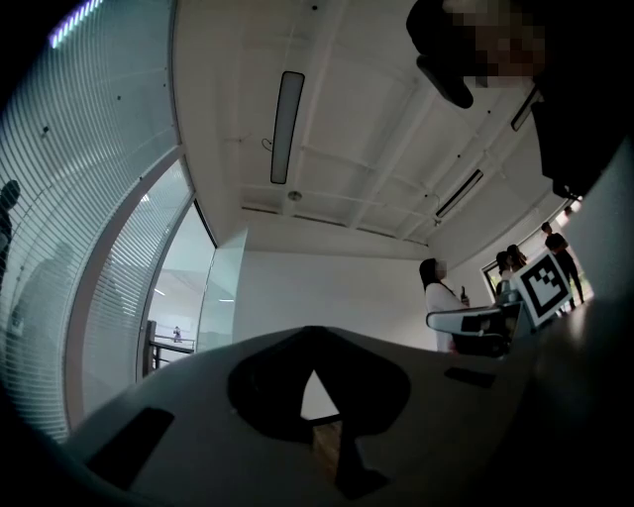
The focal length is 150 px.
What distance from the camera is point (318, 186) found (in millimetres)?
2628

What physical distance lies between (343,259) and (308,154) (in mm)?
1851

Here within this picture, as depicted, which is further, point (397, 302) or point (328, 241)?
point (328, 241)

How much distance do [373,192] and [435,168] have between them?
1.387 meters

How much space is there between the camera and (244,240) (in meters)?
1.263

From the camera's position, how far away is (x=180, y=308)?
2.080 m

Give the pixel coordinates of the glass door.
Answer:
(225,290)

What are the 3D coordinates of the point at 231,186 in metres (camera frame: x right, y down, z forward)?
(-1.337, -1.055, 2.065)

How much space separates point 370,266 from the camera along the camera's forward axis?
106.43 inches

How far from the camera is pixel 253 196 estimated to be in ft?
9.065

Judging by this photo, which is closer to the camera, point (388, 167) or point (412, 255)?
point (388, 167)

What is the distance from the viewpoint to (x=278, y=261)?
2296mm

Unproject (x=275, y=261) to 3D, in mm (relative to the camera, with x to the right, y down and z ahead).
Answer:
(-626, 137, 2283)

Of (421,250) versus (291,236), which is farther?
(421,250)

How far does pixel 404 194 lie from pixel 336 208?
4.862ft

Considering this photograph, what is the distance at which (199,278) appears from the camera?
82.27 inches

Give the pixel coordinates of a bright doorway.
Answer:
(176, 303)

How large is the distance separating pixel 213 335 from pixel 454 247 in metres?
4.952

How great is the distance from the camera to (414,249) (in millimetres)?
3669
